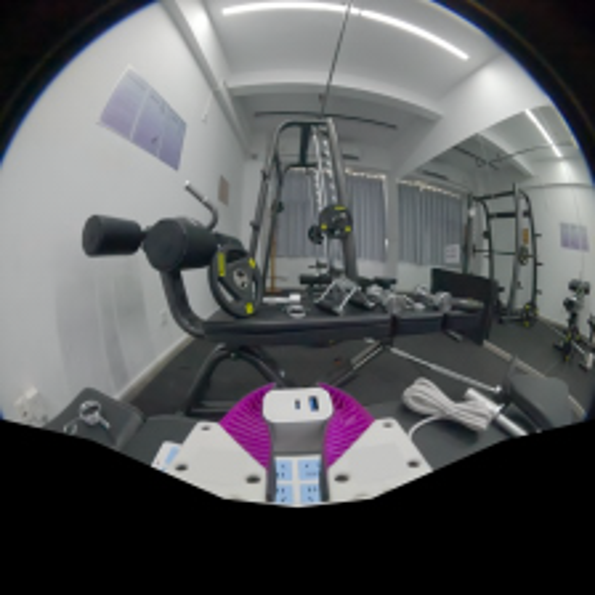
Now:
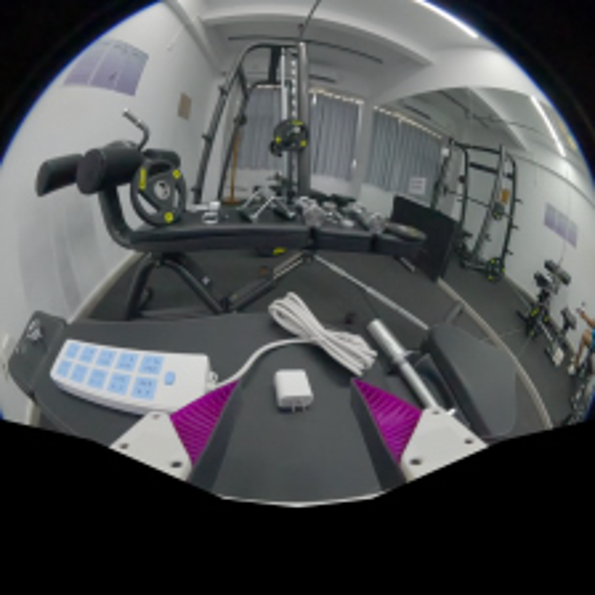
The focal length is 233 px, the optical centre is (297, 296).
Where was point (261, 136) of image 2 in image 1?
[297, 223]
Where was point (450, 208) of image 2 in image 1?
[479, 267]
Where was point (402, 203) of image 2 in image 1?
[441, 274]
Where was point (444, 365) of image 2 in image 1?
[526, 406]
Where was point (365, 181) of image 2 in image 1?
[400, 260]
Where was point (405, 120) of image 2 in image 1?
[425, 188]
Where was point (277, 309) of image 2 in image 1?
[412, 394]
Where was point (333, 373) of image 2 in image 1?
[464, 436]
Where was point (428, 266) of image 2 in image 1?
[477, 332]
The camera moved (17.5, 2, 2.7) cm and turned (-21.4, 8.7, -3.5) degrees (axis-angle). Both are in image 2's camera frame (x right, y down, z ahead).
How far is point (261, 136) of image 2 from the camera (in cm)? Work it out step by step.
Match in image 1: (297, 223)
Lens distortion: too large to triangulate
Estimated depth ≈ 343.1 cm
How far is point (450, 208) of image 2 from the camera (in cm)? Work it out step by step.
Match in image 1: (479, 267)
Lens distortion: too large to triangulate
Estimated depth ≈ 424.8 cm
